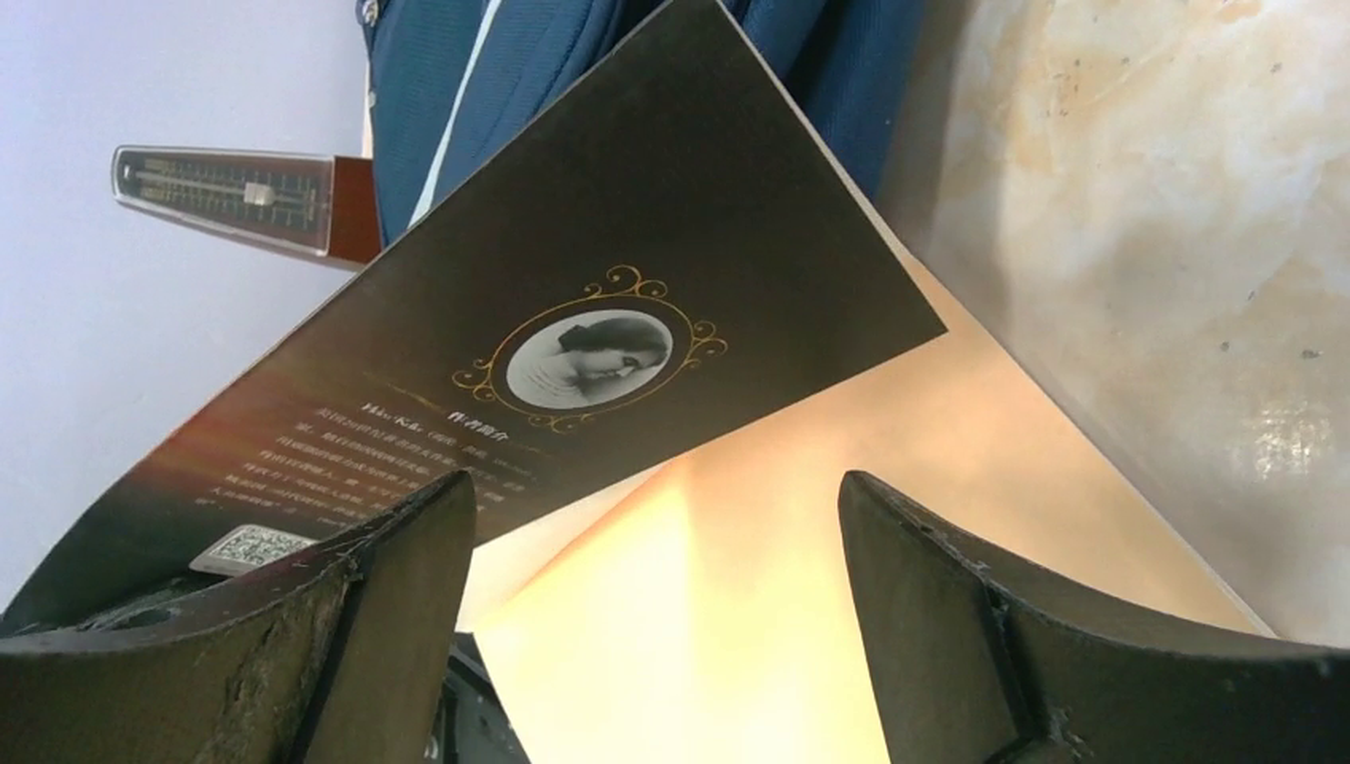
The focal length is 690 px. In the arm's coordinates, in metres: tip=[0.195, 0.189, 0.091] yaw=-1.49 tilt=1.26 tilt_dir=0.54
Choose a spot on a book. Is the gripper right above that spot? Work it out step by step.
Book: at (648, 282)
Where the gripper would land: (888, 485)
Gap right in the picture ~ 0.027 m (as if seen from straight overhead; perspective puts the point's pixel left of the landing spot)
Gap up in the picture ~ 0.033 m
Picture right, in the arm's axes = (cos(yaw), sin(yaw)) = (cos(-1.49), sin(-1.49)) = (0.081, -0.997)
Picture up, in the arm's axes = (-sin(yaw), cos(yaw)) = (0.997, 0.081)
Move = gap right * picture right + gap up * picture up = 0.027 * (0.081, -0.997) + 0.033 * (0.997, 0.081) = (0.035, -0.024) m
New position = tip + move = (0.195, 0.189) + (0.035, -0.024) = (0.230, 0.165) m
Length of the move = sqrt(0.035**2 + (-0.024)**2) = 0.042 m
Lined up (within 0.02 m)? 0.042 >= 0.02, so no
